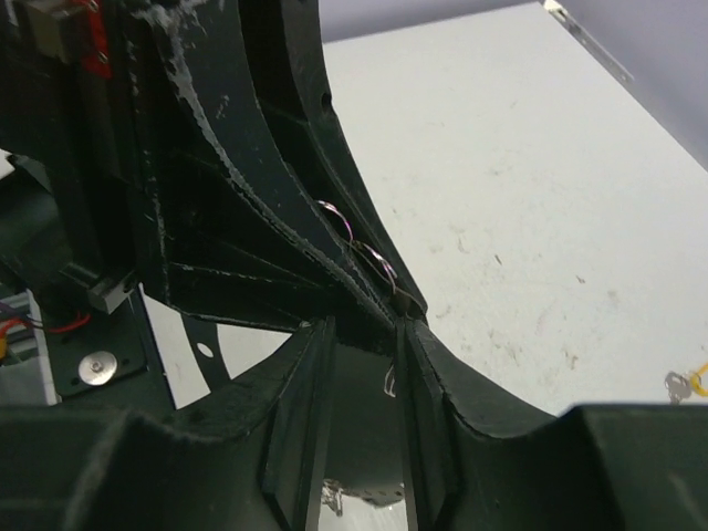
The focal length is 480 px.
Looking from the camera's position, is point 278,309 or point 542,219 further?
point 542,219

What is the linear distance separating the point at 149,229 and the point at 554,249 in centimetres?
48.5

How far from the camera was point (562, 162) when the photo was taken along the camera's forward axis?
1.964 ft

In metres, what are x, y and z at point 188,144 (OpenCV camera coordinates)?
(-0.039, -0.029, 0.115)

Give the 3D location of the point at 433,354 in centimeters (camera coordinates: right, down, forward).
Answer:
(1.8, 2.0, 10.5)

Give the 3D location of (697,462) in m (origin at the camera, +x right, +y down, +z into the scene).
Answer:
(0.023, 0.013, 0.031)

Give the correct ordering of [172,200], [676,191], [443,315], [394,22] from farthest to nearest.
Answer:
1. [394,22]
2. [676,191]
3. [443,315]
4. [172,200]

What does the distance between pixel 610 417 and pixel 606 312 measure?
0.524 metres

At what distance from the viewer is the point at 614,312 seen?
1.619 ft

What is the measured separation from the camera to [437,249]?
0.512m

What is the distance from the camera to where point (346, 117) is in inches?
23.56

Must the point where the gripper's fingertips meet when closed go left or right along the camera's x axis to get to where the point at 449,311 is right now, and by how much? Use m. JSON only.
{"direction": "right", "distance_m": 0.093}

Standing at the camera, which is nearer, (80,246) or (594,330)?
(80,246)

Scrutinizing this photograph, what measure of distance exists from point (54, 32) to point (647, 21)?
81.9 cm

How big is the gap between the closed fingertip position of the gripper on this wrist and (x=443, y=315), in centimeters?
33.7

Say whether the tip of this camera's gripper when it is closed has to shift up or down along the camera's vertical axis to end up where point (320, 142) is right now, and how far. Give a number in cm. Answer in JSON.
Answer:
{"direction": "up", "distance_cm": 5.3}

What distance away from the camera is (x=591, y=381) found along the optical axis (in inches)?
17.82

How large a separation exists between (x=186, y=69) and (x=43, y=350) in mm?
413

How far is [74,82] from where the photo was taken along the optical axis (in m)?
0.102

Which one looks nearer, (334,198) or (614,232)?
(334,198)

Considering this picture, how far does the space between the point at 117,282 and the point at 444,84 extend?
59.7cm

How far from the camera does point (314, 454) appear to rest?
4.43 inches

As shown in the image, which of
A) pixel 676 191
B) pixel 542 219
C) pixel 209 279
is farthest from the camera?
pixel 676 191

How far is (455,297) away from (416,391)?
394mm

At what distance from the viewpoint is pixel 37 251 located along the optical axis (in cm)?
32.7

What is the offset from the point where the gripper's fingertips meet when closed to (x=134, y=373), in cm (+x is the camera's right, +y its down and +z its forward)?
(-18.8, 7.3, 26.3)

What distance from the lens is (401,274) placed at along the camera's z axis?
0.508 ft
